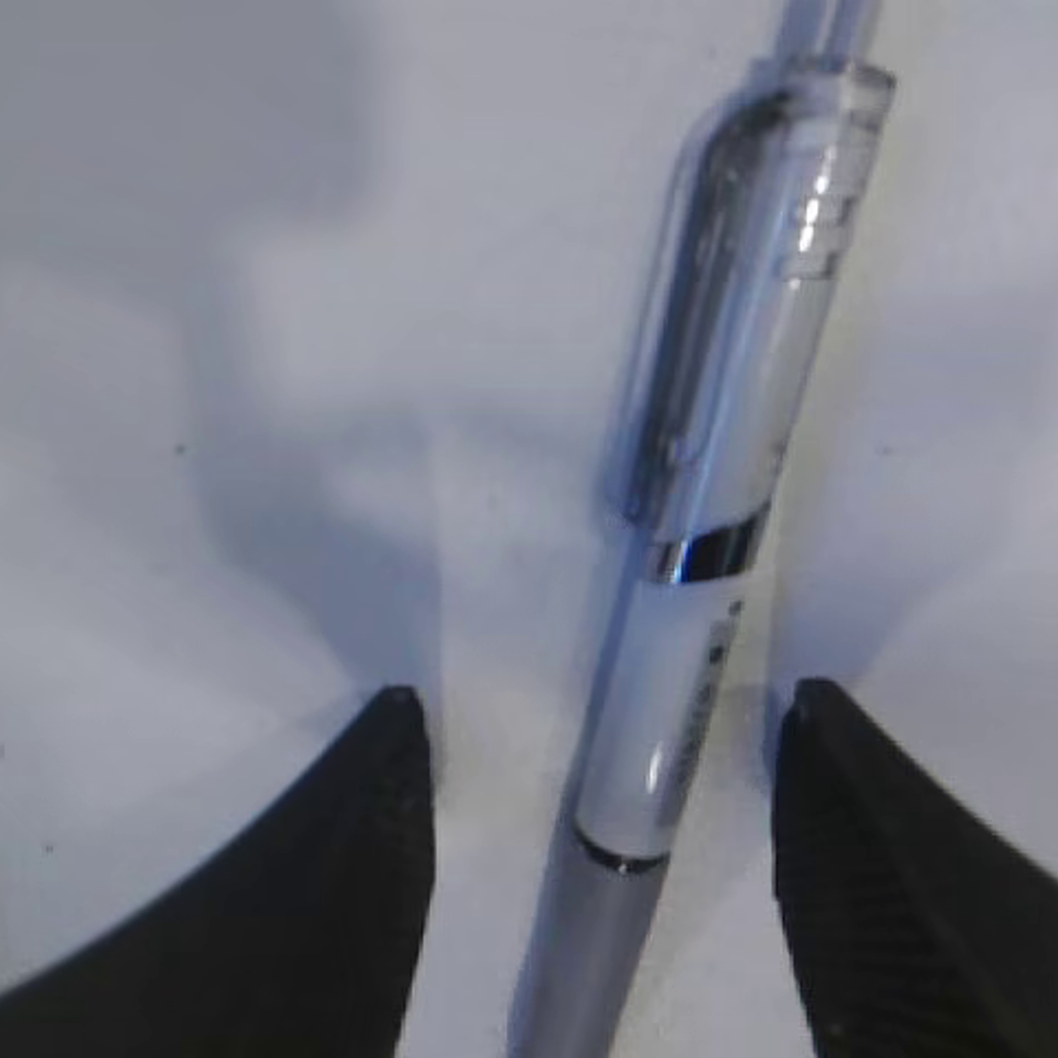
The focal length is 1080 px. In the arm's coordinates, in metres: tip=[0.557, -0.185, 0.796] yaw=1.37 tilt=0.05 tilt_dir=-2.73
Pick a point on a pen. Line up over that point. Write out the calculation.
Pen: pixel (787, 159)
Going straight down, the gripper lands at: (598, 713)
Error right in the image ≈ 0.017 m
Error up in the image ≈ 0.060 m
Image right, in the arm's axes = (cos(yaw), sin(yaw)) = (cos(1.37), sin(1.37)) = (0.199, 0.980)
Image up, in the arm's axes = (-sin(yaw), cos(yaw)) = (-0.980, 0.199)
Move = error right × image right + error up × image up = 0.017 × (0.199, 0.980) + 0.060 × (-0.980, 0.199) = (-0.055, 0.029) m
New position = tip + move = (0.557, -0.185) + (-0.055, 0.029) = (0.502, -0.156) m
Distance to move = √((-0.055)² + 0.029²) = 0.062 m
Lined up to begin with (within 0.02 m)? 0.062 ≥ 0.02, so no
